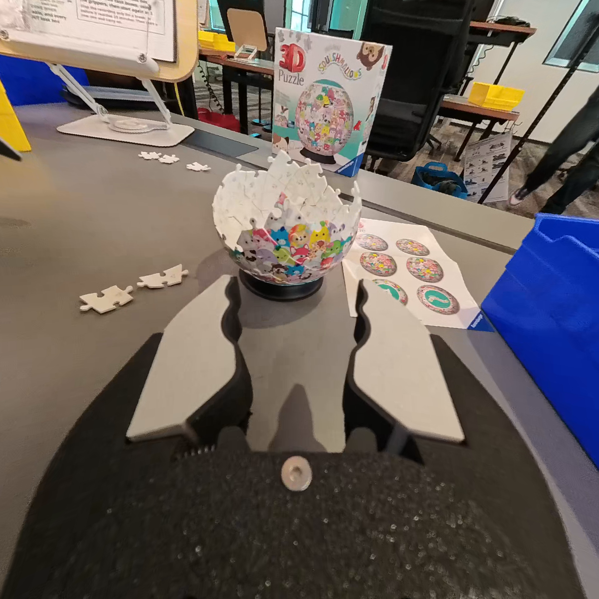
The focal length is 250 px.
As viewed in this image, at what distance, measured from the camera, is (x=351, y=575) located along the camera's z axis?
0.124ft

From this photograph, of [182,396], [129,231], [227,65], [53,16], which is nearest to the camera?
[182,396]

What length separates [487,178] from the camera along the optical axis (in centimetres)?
182.2

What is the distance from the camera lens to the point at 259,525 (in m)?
0.043

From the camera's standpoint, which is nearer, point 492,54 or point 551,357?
point 551,357

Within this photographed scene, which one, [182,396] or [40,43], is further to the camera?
[40,43]

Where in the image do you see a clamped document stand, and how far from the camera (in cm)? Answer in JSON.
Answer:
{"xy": [97, 48], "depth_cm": 38.5}

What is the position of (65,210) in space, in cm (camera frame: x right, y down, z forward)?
(-28.9, -11.1, 31.1)

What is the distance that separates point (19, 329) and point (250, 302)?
175 mm

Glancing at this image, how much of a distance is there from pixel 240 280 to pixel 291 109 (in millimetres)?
419

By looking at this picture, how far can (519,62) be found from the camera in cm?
367.7

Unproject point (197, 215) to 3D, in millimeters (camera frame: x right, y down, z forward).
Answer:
(-138, -114, 340)

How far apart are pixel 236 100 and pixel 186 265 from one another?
4.535 metres

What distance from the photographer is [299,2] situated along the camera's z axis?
15.664ft

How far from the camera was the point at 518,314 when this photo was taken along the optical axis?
0.228m

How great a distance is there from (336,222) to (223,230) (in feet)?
0.298

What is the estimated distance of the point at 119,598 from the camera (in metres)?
0.036

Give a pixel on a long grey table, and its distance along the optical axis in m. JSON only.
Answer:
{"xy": [81, 226], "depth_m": 0.290}

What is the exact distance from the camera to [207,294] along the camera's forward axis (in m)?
0.109
